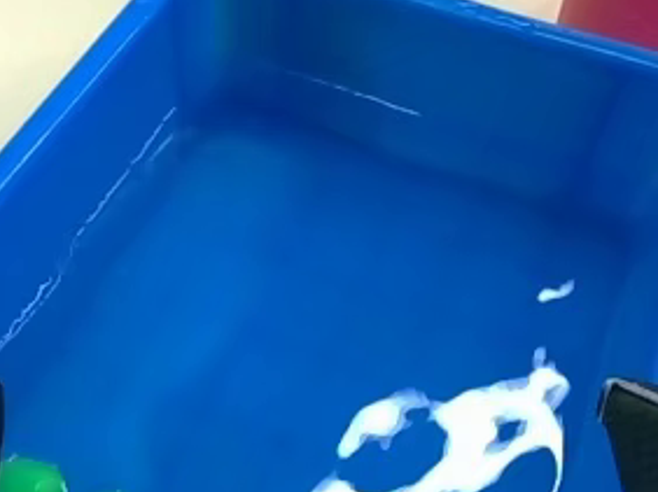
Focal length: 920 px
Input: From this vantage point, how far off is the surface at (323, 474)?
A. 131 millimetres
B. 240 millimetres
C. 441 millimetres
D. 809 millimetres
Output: B. 240 millimetres
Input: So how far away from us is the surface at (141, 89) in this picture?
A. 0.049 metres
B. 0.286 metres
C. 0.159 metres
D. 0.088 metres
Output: B. 0.286 metres
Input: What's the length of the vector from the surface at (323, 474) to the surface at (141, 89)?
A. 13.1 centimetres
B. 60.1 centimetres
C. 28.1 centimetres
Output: A. 13.1 centimetres
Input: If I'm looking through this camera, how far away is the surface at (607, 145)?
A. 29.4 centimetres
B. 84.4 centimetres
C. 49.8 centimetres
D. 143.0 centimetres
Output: A. 29.4 centimetres
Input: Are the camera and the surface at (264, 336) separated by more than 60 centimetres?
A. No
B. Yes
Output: A. No
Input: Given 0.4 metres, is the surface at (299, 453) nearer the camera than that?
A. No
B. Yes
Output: B. Yes
